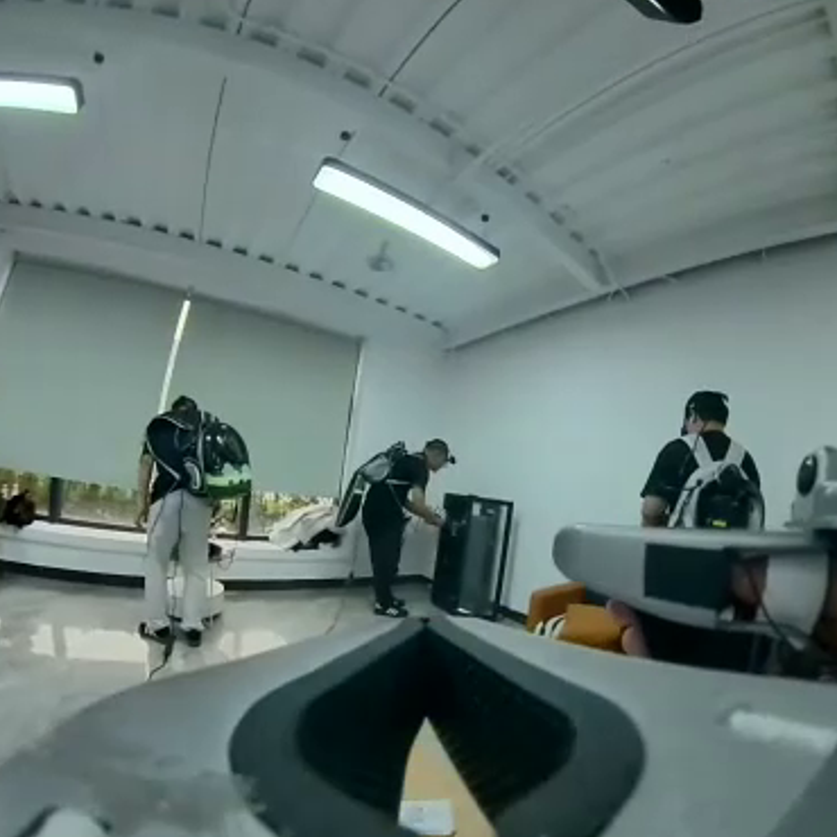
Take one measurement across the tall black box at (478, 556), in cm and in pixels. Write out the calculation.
Actual size ≈ 61.0 cm
Edge pixels: (436, 551), (506, 560)
Size in pixels = √((506 - 436)² + (560 - 551)²) = 71 px
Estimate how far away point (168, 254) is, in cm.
217.9
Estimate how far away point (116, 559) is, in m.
2.01
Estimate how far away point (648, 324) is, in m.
2.00
